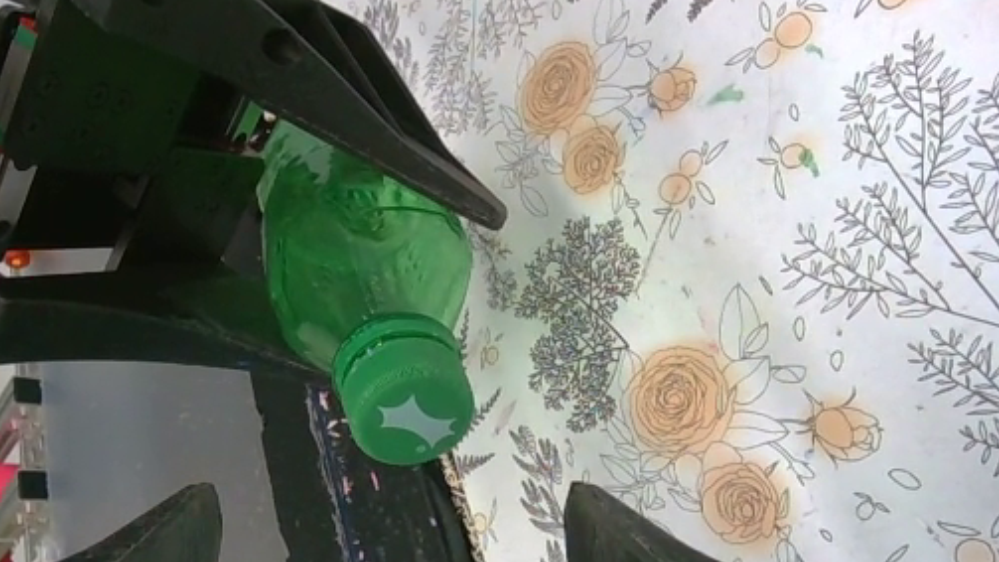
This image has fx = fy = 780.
1. Can I get the width of the green cap (cm)?
3 cm
2. How far apart are the green cap at [402, 380] and the bottle at [370, 261] in real space, point to point (cm)?
4 cm
3. Depth estimate for the green cap, please. (in cm)
17 cm
